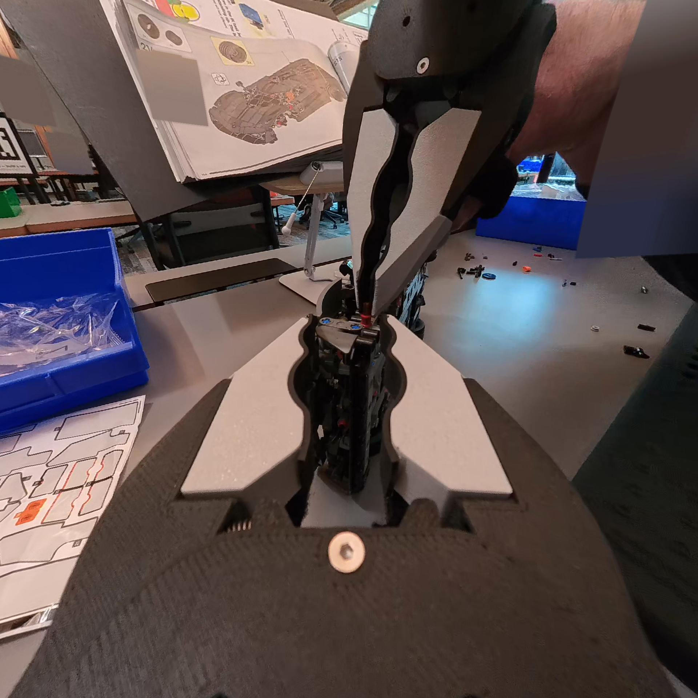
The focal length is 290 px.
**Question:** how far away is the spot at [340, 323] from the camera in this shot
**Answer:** approximately 0.150 meters

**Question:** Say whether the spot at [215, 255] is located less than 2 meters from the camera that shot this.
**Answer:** yes

